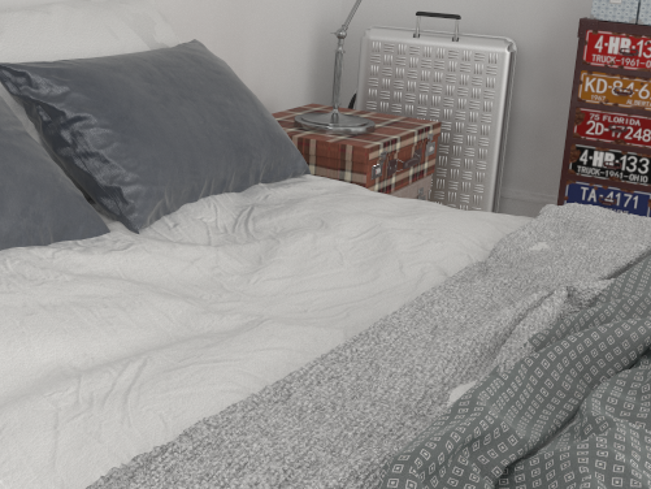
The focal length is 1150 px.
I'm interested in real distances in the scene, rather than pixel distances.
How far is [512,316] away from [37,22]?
4.57 feet

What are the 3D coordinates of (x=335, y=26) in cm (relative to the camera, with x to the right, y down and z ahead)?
(4, -92, 485)

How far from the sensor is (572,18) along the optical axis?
447 centimetres

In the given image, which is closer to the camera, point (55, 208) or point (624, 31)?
point (55, 208)

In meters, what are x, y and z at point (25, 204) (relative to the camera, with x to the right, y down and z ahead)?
(-0.56, -0.07, 2.13)

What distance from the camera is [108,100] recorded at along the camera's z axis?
2.54 meters

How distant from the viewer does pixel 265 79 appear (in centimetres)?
436

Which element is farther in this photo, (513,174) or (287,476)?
(513,174)

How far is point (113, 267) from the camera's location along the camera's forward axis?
2.17 m

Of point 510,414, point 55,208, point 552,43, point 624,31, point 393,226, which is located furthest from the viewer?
point 552,43

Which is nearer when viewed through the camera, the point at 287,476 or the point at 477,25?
the point at 287,476

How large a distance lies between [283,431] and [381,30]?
10.4 feet

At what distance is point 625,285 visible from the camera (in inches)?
89.7

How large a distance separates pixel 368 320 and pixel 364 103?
2.50 metres

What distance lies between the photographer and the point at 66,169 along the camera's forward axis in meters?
2.53

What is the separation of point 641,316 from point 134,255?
3.15 feet

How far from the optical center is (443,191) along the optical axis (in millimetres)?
4546

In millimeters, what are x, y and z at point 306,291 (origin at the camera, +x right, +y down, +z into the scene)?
(-39, 93, 2271)

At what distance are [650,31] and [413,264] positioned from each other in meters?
2.11

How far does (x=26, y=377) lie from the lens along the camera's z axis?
1732 mm

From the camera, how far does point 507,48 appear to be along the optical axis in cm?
435

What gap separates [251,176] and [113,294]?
3.02 ft

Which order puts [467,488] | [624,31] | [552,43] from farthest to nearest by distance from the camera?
[552,43] > [624,31] > [467,488]
